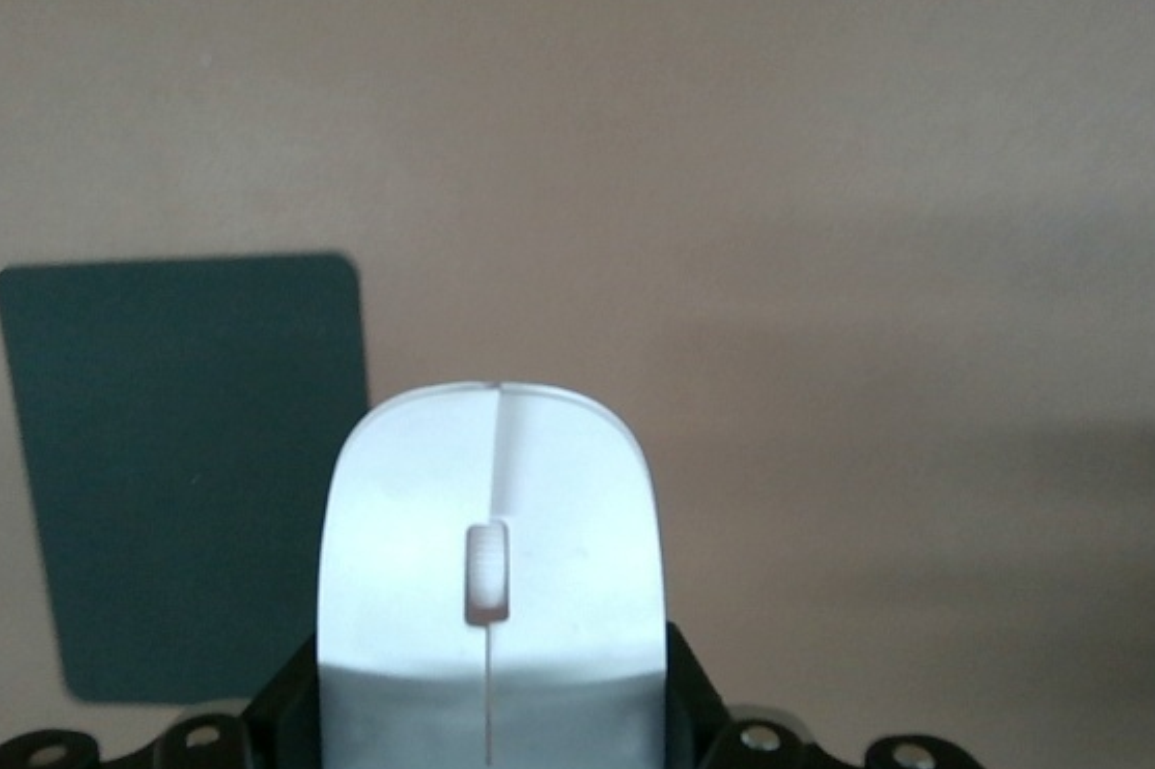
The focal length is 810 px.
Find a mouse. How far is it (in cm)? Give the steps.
Pixel: (494, 633)
Edges: (318, 623), (664, 623)
Span in the image = 664 - 318 = 346 px
Physical span ≈ 5.5 cm
Depth = focal length * physical span / span in the image = 810 * 5.5 / 346 = 12.9 cm
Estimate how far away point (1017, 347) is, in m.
0.310
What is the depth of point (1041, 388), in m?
0.312
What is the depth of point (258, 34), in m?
0.313
